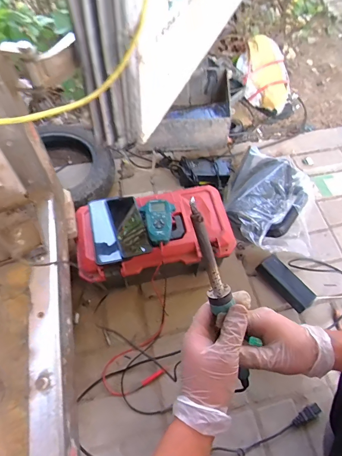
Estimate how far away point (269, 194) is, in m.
0.848
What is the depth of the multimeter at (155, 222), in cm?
74.7
